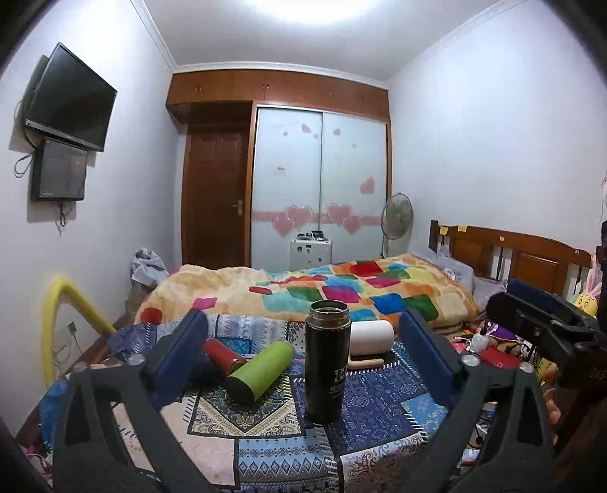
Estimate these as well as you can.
### I'd like to know the distance between the surface at x=303, y=54 and the patterned cloth near x=379, y=413. Use metres. A rough figure will do.
2.7 meters

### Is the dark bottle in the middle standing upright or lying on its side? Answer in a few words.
Standing upright.

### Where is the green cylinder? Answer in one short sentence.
The green cylinder is lying on the patterned cloth.

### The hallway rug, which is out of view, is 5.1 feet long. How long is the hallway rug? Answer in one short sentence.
The hallway rug is 5.1 feet long.

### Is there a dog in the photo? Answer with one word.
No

